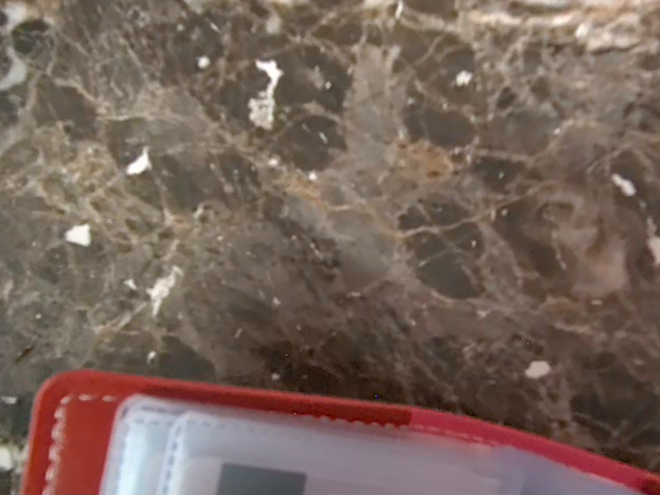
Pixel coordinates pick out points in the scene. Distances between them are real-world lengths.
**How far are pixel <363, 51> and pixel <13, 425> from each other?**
11.0 cm

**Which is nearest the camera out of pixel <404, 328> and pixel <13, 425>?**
pixel <404, 328>

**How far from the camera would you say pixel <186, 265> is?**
13.8 cm

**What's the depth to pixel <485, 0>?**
11.8 cm

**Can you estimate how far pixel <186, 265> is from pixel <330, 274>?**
3.2 cm

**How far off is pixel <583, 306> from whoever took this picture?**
11.0 cm

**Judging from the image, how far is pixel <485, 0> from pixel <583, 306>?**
5.5 cm

